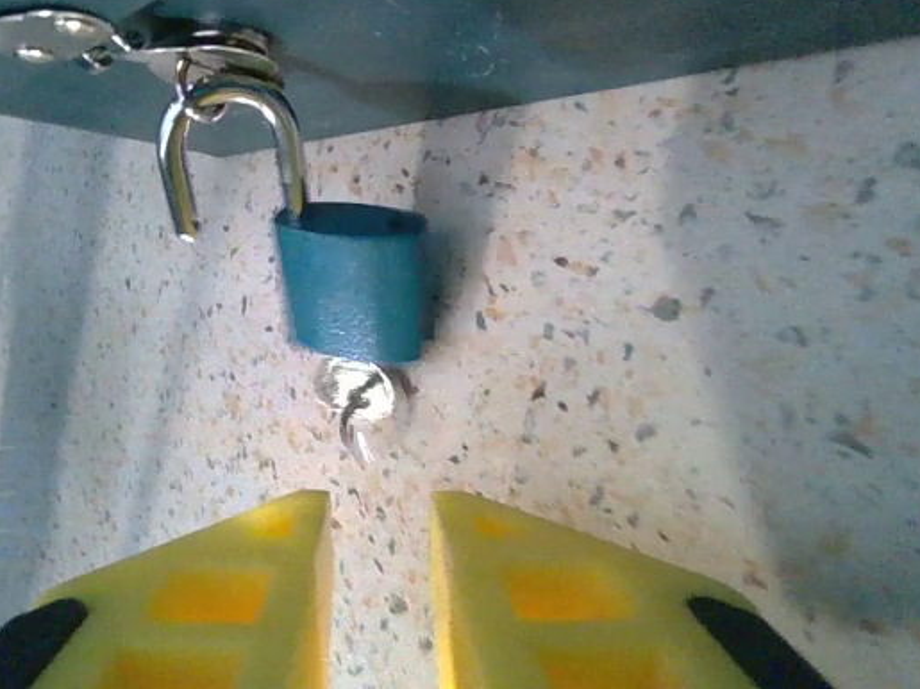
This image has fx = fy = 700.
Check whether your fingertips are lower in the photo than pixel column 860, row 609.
no
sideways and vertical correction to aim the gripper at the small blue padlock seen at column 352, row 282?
0.004 metres to the left, then 0.023 metres up
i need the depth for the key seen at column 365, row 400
0.131 metres
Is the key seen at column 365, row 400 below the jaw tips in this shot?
no
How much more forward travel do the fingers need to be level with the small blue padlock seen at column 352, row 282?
0.027 metres
